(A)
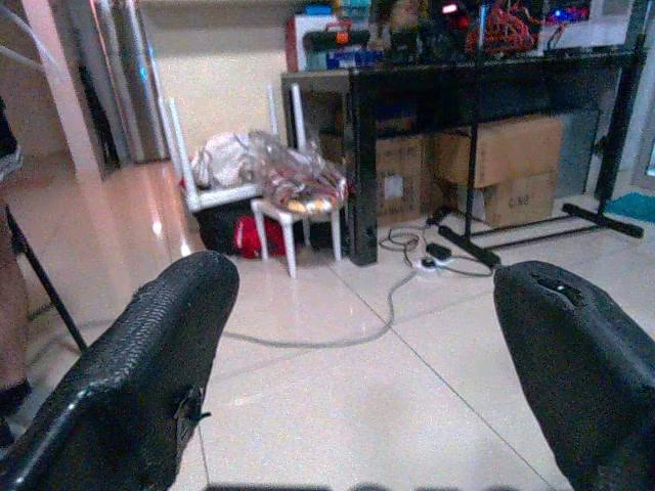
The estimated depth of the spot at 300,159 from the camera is 128.6 cm.
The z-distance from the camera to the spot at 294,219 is 138.9 cm.
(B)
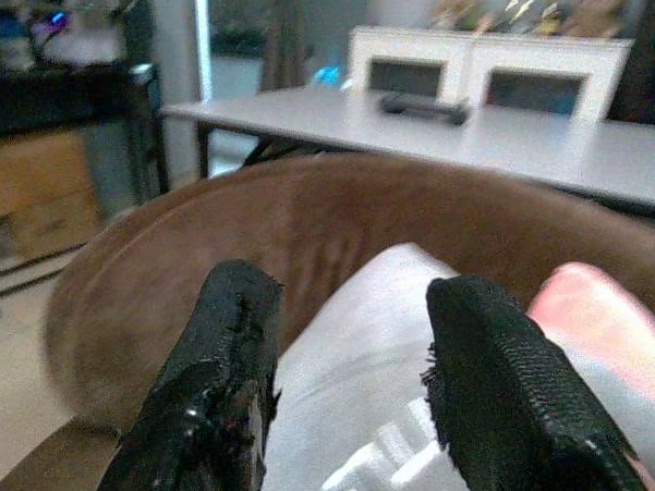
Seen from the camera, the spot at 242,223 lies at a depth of 60.2 cm.
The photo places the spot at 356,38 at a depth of 129.8 cm.
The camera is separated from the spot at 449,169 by 58.7 cm.
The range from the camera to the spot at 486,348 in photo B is 7.0 cm.
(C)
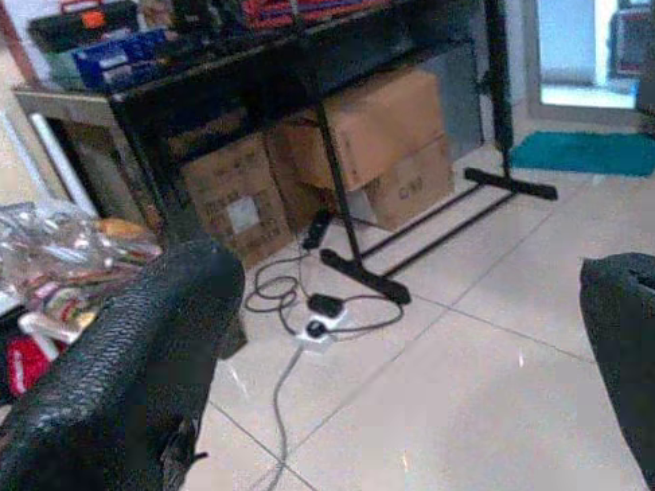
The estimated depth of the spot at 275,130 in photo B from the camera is 82.0 cm.
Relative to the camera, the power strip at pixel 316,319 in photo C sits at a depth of 131.9 cm.
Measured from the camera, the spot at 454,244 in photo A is 162.5 cm away.
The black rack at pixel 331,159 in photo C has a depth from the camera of 132.8 cm.
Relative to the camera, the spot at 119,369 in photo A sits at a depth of 6.2 cm.
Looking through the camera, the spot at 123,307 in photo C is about 7.0 cm away.
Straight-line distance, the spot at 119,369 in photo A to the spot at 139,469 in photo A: 1.5 cm.
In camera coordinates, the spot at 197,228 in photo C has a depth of 124.5 cm.
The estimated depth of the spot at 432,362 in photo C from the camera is 118.7 cm.
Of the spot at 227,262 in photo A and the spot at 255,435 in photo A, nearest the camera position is the spot at 227,262 in photo A.
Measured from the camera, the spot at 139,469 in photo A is 6.1 cm away.
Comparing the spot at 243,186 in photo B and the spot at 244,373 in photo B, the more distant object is the spot at 243,186 in photo B.
